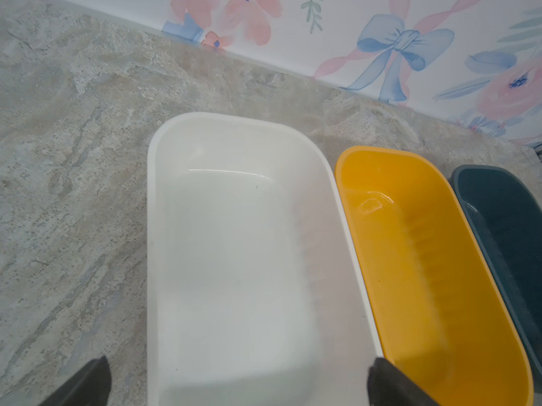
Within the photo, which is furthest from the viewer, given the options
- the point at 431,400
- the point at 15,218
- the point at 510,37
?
the point at 510,37

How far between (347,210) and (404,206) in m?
0.157

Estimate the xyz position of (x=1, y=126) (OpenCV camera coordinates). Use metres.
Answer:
(-0.232, -0.063, 0.209)

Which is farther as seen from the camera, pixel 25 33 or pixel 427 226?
pixel 427 226

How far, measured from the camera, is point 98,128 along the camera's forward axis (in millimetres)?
247

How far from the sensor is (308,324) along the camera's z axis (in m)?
0.253

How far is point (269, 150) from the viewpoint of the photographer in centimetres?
27.4

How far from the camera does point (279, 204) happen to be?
11.71 inches

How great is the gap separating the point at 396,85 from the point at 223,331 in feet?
1.552

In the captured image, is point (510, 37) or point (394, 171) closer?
point (394, 171)

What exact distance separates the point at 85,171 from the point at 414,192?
1.192ft

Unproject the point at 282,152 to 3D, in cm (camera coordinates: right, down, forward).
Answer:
(1.0, -4.6, 27.7)

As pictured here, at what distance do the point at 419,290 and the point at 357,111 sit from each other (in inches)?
10.01

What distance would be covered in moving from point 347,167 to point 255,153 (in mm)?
105

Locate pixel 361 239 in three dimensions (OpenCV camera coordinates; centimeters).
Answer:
(10.3, 4.1, 33.1)

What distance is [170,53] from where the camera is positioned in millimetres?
327

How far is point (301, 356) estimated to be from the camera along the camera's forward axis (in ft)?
0.782

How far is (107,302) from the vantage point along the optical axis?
7.57 inches

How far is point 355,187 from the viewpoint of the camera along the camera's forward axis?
0.353 metres

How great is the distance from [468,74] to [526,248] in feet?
0.901

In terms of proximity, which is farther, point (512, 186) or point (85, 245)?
point (512, 186)

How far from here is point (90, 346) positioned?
177mm

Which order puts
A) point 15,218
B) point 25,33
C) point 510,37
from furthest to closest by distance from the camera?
point 510,37, point 25,33, point 15,218
